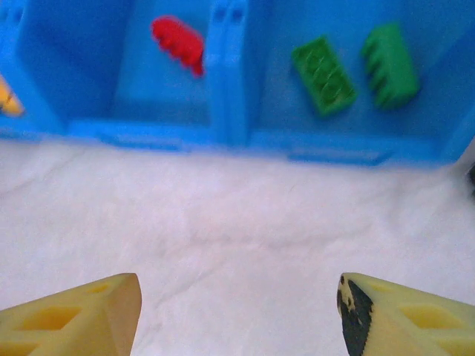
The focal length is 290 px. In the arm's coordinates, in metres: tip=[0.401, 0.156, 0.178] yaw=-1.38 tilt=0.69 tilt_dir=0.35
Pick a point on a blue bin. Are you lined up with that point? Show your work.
Blue bin: at (274, 118)
Spot straight below the gripper: (262, 261)
Offset right in the image ~ 0.015 m
Offset up in the image ~ 0.127 m
Image right, in the arm's axes = (cos(yaw), sin(yaw)) = (cos(-1.38), sin(-1.38)) = (0.190, -0.982)
Image up, in the arm's axes = (-sin(yaw), cos(yaw)) = (0.982, 0.190)
Move = offset right * image right + offset up * image up = 0.015 * (0.190, -0.982) + 0.127 * (0.982, 0.190) = (0.128, 0.009) m
Target = tip + move = (0.401, 0.156) + (0.128, 0.009) = (0.529, 0.165) m
Distance to move = sqrt(0.128**2 + 0.009**2) = 0.128 m
Lined up (within 0.02 m)? 0.128 >= 0.02, so no
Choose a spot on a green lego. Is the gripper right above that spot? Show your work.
Green lego: at (325, 79)
Spot straight below the gripper: (262, 261)
Offset right in the image ~ 0.060 m
Offset up in the image ~ 0.152 m
Image right, in the arm's axes = (cos(yaw), sin(yaw)) = (cos(-1.38), sin(-1.38)) = (0.190, -0.982)
Image up, in the arm's axes = (-sin(yaw), cos(yaw)) = (0.982, 0.190)
Move = offset right * image right + offset up * image up = 0.060 * (0.190, -0.982) + 0.152 * (0.982, 0.190) = (0.161, -0.030) m
Target = tip + move = (0.401, 0.156) + (0.161, -0.030) = (0.562, 0.126) m
Distance to move = sqrt(0.161**2 + (-0.030)**2) = 0.164 m
Lined up (within 0.02 m)? 0.164 >= 0.02, so no
